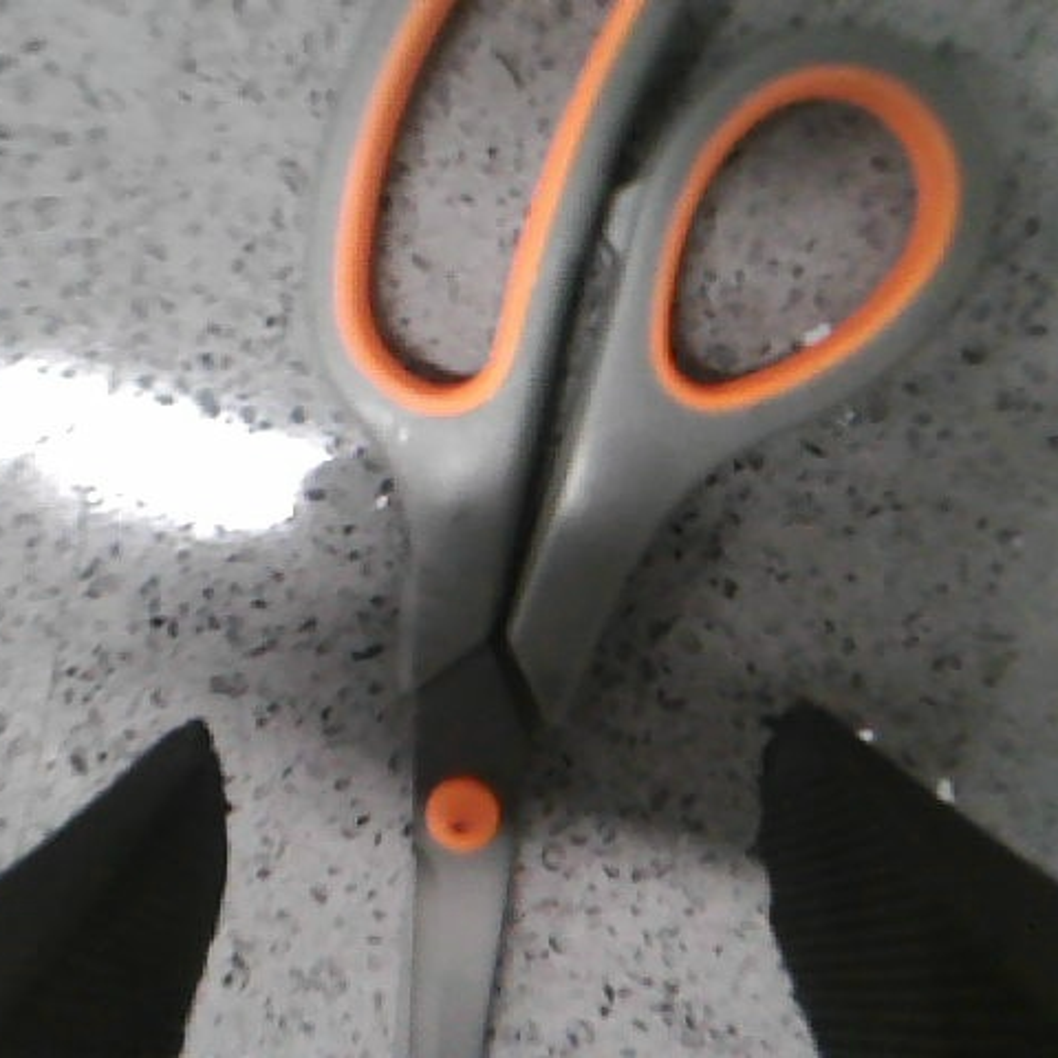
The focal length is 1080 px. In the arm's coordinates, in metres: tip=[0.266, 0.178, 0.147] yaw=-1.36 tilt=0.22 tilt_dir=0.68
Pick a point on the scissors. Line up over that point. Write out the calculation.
Scissors: at (519, 563)
Spot straight below the gripper: (528, 710)
Error right in the image ≈ -0.001 m
Error up in the image ≈ 0.019 m
Image right, in the arm's axes = (cos(yaw), sin(yaw)) = (cos(-1.36), sin(-1.36)) = (0.209, -0.978)
Image up, in the arm's axes = (-sin(yaw), cos(yaw)) = (0.978, 0.209)
Move = error right · image right + error up · image up = -0.001 · (0.209, -0.978) + 0.019 · (0.978, 0.209) = (0.018, 0.005) m
Target = tip + move = (0.266, 0.178) + (0.018, 0.005) = (0.284, 0.183) m
Distance to move = √(0.018² + 0.005²) = 0.019 m
Already lined up (within 0.02 m)? 0.019 < 0.02, so yes
